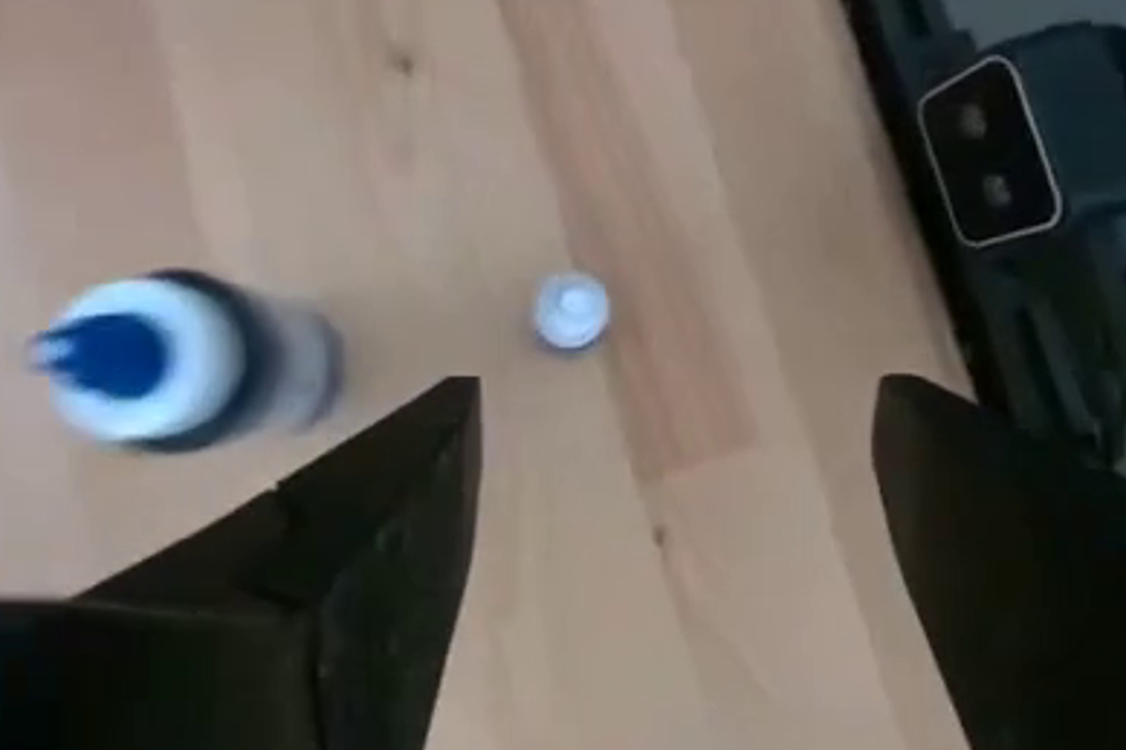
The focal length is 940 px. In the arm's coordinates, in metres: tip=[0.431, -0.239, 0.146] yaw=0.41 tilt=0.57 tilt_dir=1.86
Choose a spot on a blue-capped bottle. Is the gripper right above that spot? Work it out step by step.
Blue-capped bottle: at (175, 363)
Spot straight below the gripper: (568, 443)
Gap right in the image ≈ -0.070 m
Gap up in the image ≈ 0.011 m
Image right, in the arm's axes = (cos(yaw), sin(yaw)) = (cos(0.41), sin(0.41)) = (0.917, 0.399)
Image up, in the arm's axes = (-sin(yaw), cos(yaw)) = (-0.399, 0.917)
Move = gap right × image right + gap up × image up = -0.070 × (0.917, 0.399) + 0.011 × (-0.399, 0.917) = (-0.069, -0.018) m
Target = tip + move = (0.431, -0.239) + (-0.069, -0.018) = (0.362, -0.257) m
Distance to move = √((-0.069)² + (-0.018)²) = 0.071 m
Lined up (within 0.02 m)? 0.071 ≥ 0.02, so no
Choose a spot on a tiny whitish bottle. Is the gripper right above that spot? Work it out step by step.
Tiny whitish bottle: at (565, 311)
Spot straight below the gripper: (568, 443)
Gap right in the image ≈ -0.004 m
Gap up in the image ≈ 0.029 m
Image right, in the arm's axes = (cos(yaw), sin(yaw)) = (cos(0.41), sin(0.41)) = (0.917, 0.399)
Image up, in the arm's axes = (-sin(yaw), cos(yaw)) = (-0.399, 0.917)
Move = gap right × image right + gap up × image up = -0.004 × (0.917, 0.399) + 0.029 × (-0.399, 0.917) = (-0.015, 0.025) m
Target = tip + move = (0.431, -0.239) + (-0.015, 0.025) = (0.416, -0.214) m
Distance to move = √((-0.015)² + 0.025²) = 0.029 m
Lined up (within 0.02 m)? 0.029 ≥ 0.02, so no
